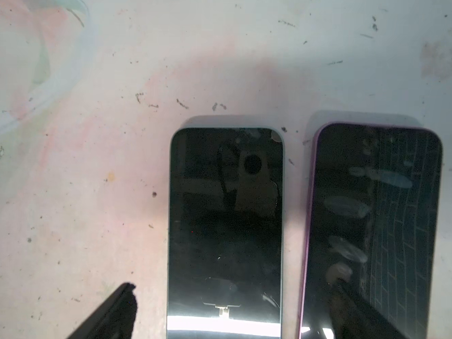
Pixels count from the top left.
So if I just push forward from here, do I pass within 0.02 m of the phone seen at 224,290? No.
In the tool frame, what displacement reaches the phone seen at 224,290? Left 0.001 m, down 0.044 m, forward 0.033 m.
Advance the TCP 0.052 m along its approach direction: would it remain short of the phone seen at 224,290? No.
